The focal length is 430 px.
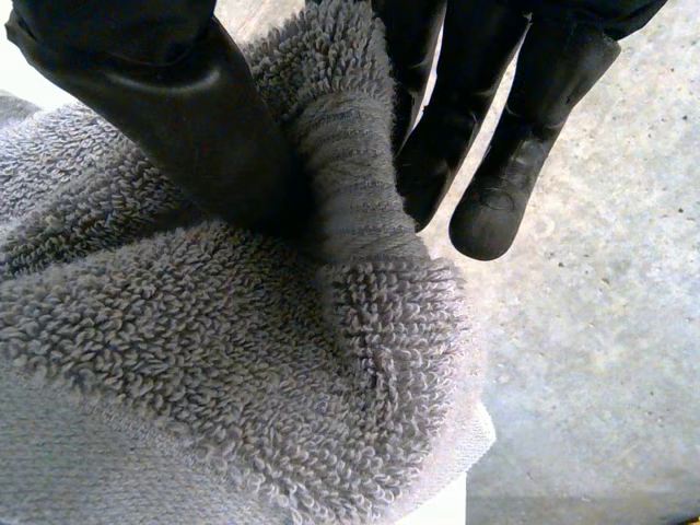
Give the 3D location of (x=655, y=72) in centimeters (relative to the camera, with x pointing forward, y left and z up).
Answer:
(59.1, -42.9, 25.8)

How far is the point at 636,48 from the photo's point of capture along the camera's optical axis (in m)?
0.588

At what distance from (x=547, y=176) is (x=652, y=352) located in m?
0.351

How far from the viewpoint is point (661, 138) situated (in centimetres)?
61.4

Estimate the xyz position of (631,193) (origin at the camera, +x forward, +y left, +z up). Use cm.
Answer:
(64.6, -43.2, 10.0)

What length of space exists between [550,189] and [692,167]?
19.0 centimetres

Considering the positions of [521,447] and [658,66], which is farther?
[521,447]

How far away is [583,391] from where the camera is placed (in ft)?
2.520

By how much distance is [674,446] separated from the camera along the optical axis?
756 mm

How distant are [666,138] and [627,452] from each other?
55.8 cm

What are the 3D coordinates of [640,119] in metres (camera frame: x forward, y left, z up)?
(0.613, -0.423, 0.200)

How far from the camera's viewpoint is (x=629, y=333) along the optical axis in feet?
2.342

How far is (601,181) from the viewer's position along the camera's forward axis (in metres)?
0.652

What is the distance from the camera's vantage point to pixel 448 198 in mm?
721

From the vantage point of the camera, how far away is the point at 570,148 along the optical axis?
64.8cm

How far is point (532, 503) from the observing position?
873 millimetres

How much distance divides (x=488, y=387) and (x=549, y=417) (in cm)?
12.4

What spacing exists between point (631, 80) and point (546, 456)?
676 mm

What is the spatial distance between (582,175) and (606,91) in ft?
0.399
